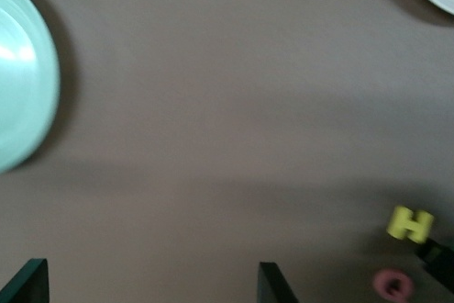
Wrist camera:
Question: how wide would u say the red letter near <393, 284> is
Report lengths in centimeters. Round it. Write numbers in words.
Answer: Four centimetres.

